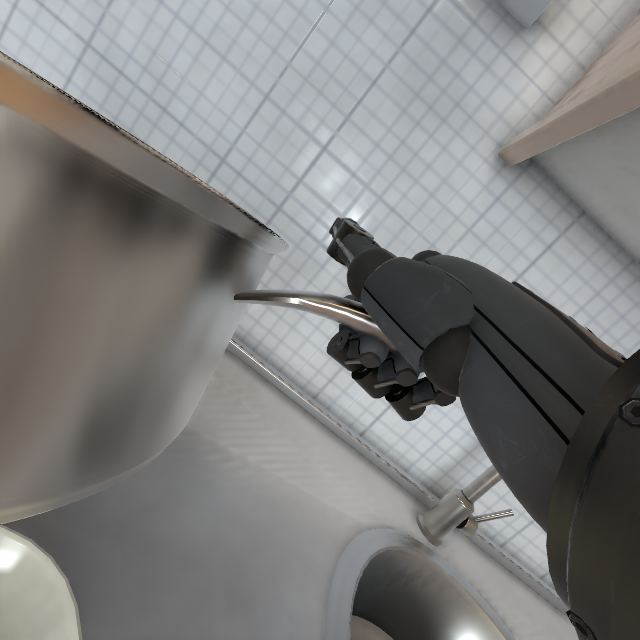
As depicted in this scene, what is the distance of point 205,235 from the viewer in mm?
79

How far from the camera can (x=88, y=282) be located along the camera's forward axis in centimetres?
6.5

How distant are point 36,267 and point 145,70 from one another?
2.040 feet

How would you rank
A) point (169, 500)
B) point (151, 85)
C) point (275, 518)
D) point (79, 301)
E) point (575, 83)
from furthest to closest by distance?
point (151, 85) → point (575, 83) → point (275, 518) → point (169, 500) → point (79, 301)

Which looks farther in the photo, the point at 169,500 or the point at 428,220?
the point at 428,220

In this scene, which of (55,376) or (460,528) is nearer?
(55,376)

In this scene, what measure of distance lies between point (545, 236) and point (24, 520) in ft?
2.262

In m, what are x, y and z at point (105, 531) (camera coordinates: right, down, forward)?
(-0.157, 0.155, 0.238)

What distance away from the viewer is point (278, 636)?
10.31 inches

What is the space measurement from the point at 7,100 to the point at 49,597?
0.211 m

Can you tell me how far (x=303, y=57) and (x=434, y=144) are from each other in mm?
236

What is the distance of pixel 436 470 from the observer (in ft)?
2.063

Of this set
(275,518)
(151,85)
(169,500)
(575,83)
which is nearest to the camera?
(169,500)

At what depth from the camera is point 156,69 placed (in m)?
0.501

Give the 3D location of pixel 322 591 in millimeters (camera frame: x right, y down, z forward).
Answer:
(2, 269, 322)

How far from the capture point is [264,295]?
0.354 feet

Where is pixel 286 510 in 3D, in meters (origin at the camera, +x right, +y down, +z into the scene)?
(-0.039, 0.219, 0.374)

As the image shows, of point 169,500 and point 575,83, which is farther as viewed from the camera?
point 575,83

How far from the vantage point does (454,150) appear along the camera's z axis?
0.502m

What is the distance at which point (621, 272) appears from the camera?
52.8cm

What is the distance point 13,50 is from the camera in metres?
0.507

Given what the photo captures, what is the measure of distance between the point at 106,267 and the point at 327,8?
0.601 m

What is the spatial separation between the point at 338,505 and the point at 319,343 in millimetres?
255
